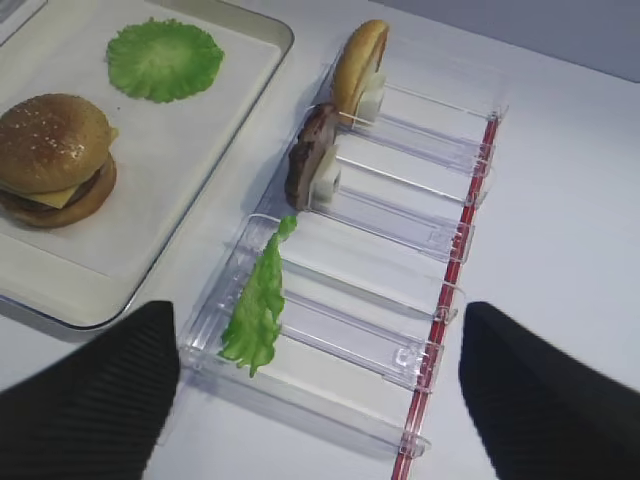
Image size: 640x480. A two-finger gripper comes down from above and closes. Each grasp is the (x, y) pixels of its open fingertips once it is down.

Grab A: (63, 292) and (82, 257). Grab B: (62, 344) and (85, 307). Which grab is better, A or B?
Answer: B

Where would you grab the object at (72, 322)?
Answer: [[62, 345], [83, 306]]

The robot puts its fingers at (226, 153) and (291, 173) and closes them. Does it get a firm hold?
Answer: No

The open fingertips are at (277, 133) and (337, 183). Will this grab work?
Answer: Yes

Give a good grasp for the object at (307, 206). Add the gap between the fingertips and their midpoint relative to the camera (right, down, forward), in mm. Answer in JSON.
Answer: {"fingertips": [[276, 153], [340, 158]], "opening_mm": 51, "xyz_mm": [-11, -55, 388]}

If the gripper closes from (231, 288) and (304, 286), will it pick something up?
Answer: Yes

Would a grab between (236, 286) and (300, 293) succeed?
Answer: Yes

